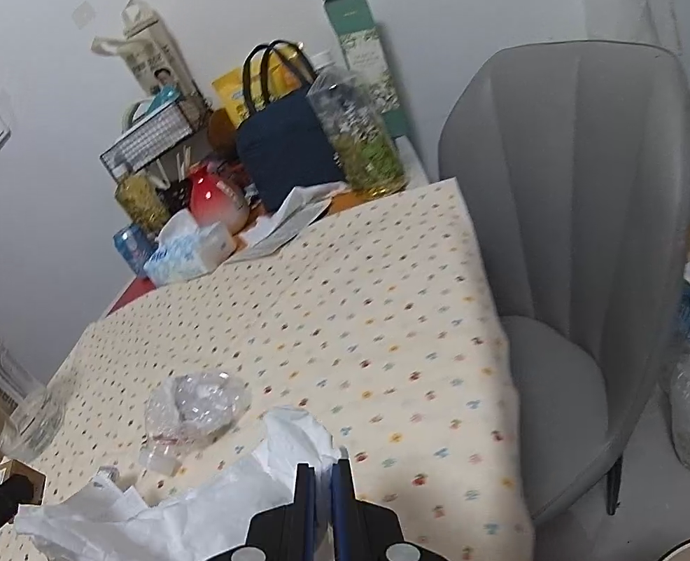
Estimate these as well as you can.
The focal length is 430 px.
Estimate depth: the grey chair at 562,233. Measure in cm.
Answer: That's 60.8 cm.
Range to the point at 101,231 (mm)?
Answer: The depth is 1176 mm.
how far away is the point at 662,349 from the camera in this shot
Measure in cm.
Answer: Around 39.3 cm.
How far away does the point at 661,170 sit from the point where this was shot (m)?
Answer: The point at 661,170 sits about 0.347 m away.
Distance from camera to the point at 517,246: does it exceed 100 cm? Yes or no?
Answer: no
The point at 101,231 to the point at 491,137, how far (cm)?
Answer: roughly 111.0 cm
